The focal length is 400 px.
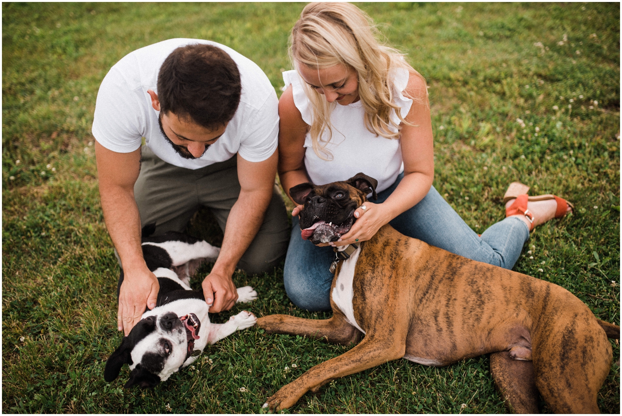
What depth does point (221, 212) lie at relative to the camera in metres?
4.13

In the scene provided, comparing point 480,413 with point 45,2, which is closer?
point 480,413

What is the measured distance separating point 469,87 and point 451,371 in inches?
178

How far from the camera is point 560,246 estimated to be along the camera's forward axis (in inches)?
147

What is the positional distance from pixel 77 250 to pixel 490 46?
704cm

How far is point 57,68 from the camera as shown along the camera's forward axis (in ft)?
24.5

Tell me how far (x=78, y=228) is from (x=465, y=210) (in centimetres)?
425

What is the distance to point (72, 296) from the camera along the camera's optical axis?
147 inches

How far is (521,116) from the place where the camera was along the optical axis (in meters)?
5.44

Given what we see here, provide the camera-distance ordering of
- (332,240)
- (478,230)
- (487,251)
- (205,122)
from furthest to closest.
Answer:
(478,230)
(487,251)
(332,240)
(205,122)

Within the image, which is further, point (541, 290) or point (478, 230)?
point (478, 230)

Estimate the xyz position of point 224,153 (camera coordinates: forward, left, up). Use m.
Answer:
(3.54, 0.76, 0.48)

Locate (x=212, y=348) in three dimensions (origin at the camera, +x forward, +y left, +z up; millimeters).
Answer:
(3260, 806, -1151)

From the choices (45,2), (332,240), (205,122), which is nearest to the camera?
(205,122)

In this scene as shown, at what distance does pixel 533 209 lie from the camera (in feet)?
12.9

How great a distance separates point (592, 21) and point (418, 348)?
290 inches

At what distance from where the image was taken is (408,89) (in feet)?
10.1

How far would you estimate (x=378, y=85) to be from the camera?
112 inches

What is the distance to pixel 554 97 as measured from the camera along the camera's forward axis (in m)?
5.63

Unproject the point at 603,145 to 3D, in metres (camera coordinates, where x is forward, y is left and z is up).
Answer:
(4.79, -3.51, 0.75)

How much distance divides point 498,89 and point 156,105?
510 centimetres

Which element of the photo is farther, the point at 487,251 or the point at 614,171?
the point at 614,171

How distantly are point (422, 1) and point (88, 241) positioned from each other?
7992 millimetres
